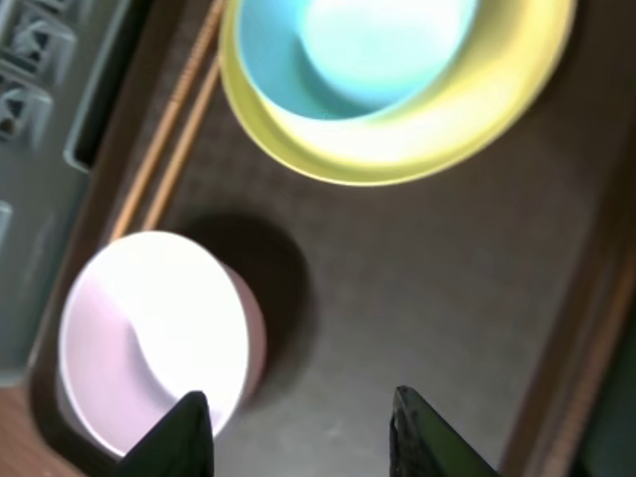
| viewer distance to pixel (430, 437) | 7.5 centimetres |
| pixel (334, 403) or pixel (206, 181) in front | pixel (334, 403) |
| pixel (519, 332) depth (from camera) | 25.4 centimetres |
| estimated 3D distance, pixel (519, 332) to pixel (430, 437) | 19.7 centimetres |
